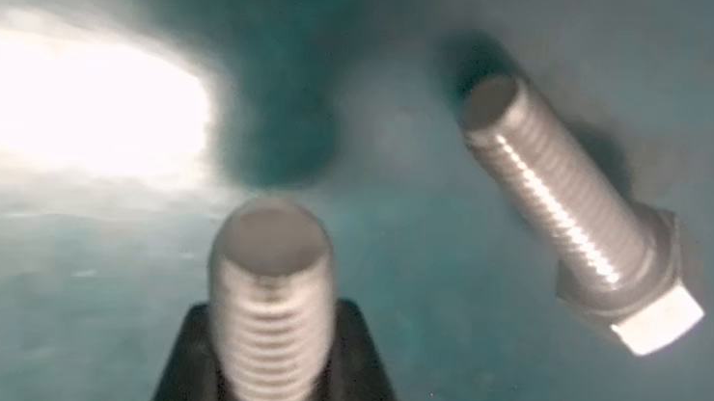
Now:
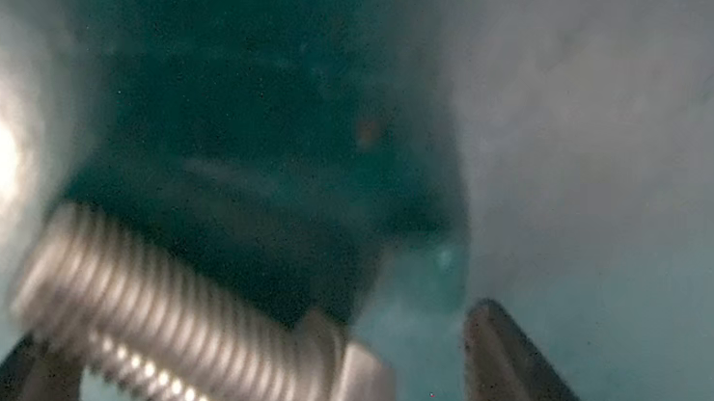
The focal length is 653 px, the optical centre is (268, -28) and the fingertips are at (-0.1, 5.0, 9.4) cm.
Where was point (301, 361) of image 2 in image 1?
[639, 220]
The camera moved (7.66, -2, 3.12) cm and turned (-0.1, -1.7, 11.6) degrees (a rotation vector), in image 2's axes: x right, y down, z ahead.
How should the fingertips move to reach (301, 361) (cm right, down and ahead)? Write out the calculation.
In image 1: (639, 220)
Lens distortion: small
Corrected for the turn = (639, 220) rotated by (0.1, 1.7, -11.6) degrees = (708, 140)
Parallax in x = 708 - 301 = 407 px
Pixels from centre = 708 - 268 = 440 px
Depth = (focal length * move right - pixels from centre * move ahead) / parallax = (653 * 7.66 - 440 * 3.12) / 407 = (5001.98 - 1372.8) / 407 = 3629.18 / 407 = 8.9 cm
Right of the camera ~ 0.4 cm
Down from the camera ~ 5.0 cm
From the fingertips = (right, down, depth) - fingertips = (0.4, 5.0, 8.9) - (-0.1, 5.0, 9.4) = (0.5, 0.0, -0.5) cm
Between the fingers? yes
